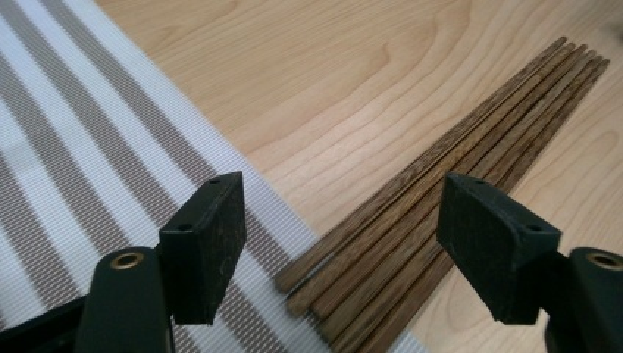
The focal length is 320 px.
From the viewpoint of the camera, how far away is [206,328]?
0.379 feet

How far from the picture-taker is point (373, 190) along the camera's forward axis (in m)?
0.15

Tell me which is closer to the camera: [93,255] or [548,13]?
[93,255]

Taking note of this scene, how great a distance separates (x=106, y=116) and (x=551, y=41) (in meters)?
0.28

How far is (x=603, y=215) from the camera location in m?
0.15

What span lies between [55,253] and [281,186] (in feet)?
0.31

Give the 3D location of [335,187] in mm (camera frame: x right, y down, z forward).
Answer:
(11, 5, 149)

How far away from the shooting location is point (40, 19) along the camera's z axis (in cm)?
19.7

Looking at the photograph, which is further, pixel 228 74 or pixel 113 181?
pixel 228 74

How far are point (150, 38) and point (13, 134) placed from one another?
8.9 cm

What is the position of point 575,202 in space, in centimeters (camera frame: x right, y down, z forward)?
(12.8, 1.2, 15.4)

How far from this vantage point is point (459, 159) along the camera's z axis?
15.9 cm

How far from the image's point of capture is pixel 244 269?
127 millimetres

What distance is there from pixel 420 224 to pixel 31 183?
0.568 feet

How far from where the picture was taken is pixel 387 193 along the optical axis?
0.15 m

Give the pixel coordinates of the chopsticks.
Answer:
[457,168]

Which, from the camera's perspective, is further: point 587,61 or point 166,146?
point 587,61

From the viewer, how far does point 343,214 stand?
0.14 m
